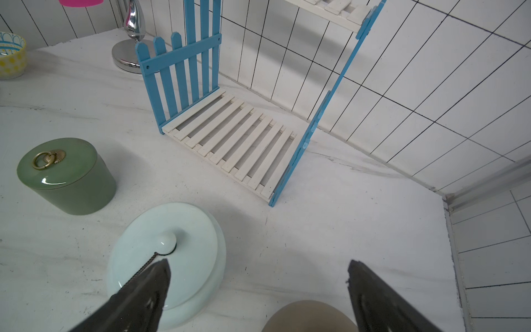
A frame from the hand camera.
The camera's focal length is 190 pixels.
Q: Is the green canister found on the right side of the jaws from the camera's view? (Y/N)
A: N.
Q: How far away along the pointing direction is the green canister from the gripper fingertips? Use mm. Just the number.
A: 149
